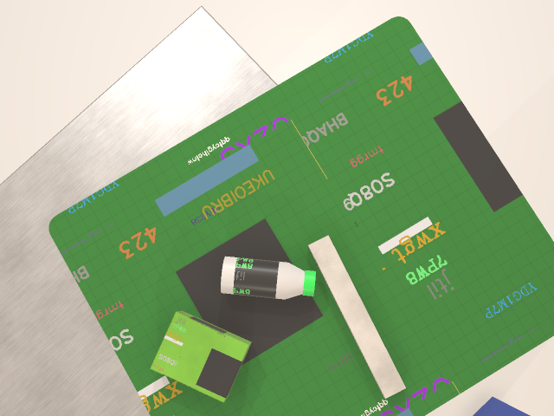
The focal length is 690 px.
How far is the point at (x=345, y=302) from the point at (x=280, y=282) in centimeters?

8.6 centimeters

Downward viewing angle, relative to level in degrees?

83 deg

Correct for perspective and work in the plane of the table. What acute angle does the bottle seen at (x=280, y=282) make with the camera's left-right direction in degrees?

6 deg

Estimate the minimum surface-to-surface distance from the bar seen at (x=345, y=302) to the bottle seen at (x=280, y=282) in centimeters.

0.7 centimeters

